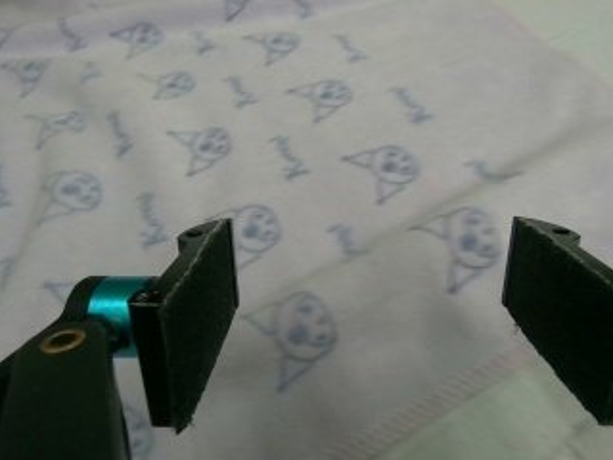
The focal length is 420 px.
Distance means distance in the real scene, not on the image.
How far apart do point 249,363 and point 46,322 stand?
0.240ft

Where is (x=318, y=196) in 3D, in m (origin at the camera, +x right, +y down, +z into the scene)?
(0.005, -0.013, 0.161)

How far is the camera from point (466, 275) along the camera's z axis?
0.448ft

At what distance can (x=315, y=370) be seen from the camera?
0.126 m

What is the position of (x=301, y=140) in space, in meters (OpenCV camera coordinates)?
(-0.002, -0.038, 0.179)

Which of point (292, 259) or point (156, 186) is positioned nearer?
point (292, 259)

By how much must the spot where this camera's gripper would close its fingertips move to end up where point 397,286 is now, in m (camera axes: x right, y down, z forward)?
(0.016, 0.012, 0.025)

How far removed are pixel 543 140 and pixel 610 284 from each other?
0.119m

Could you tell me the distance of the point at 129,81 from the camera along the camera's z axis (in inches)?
8.63

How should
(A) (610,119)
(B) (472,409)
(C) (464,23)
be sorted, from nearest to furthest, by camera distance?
(B) (472,409) → (A) (610,119) → (C) (464,23)

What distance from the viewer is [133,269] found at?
0.153 m

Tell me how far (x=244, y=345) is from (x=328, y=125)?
101mm

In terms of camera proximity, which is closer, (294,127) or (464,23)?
(294,127)

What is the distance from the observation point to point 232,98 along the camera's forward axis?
20.0cm

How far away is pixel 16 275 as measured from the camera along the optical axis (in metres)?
0.158

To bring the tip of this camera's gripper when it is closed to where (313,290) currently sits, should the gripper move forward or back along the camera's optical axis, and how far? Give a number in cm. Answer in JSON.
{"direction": "forward", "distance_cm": 2.8}

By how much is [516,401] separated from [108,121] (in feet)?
0.666

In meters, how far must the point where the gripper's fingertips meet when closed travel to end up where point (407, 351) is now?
0.037

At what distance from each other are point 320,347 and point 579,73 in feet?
0.566

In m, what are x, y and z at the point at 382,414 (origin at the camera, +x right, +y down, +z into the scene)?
(0.022, 0.052, 0.117)

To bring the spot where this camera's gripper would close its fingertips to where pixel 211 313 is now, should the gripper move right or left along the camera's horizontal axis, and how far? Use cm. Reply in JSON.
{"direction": "left", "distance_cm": 3.4}

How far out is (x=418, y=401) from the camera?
0.117 m

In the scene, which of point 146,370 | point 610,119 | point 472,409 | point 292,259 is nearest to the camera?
point 146,370

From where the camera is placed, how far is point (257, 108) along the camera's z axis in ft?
0.638

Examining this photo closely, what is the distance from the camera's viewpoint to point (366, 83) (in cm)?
19.6

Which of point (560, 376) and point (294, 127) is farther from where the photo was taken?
point (294, 127)

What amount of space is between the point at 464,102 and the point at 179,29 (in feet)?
0.547
